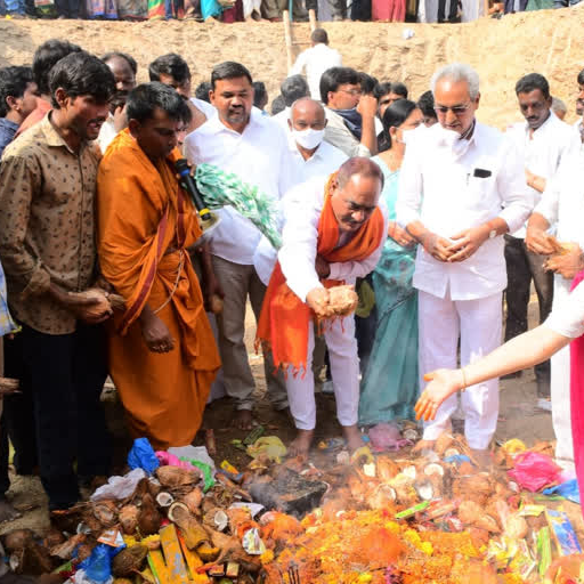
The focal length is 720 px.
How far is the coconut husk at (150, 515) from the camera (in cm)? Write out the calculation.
Edge pixels: (146, 494), (146, 536)
Real size ≈ 20.3 cm
Size in pixels = 536 - 494 = 42 px
Depth = focal length · real size / size in pixels = 720 · 20.3 / 42 = 348.0 cm
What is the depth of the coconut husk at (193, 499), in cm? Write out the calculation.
Edge pixels: (183, 503), (201, 488)
Real size ≈ 11.7 cm
Size in pixels = √((201 - 183)² + (503 - 488)²) = 23 px
Depth = focal length · real size / size in pixels = 720 · 11.7 / 23 = 366.3 cm
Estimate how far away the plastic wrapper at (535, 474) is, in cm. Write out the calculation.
Edge pixels: (508, 471), (562, 471)
Real size ≈ 32.6 cm
Size in pixels = 562 - 508 = 54 px
Depth = focal length · real size / size in pixels = 720 · 32.6 / 54 = 434.7 cm
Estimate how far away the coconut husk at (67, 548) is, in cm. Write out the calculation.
Edge pixels: (50, 556), (85, 534)
Real size ≈ 19.0 cm
Size in pixels = √((85 - 50)² + (556 - 534)²) = 41 px
Depth = focal length · real size / size in pixels = 720 · 19.0 / 41 = 333.7 cm
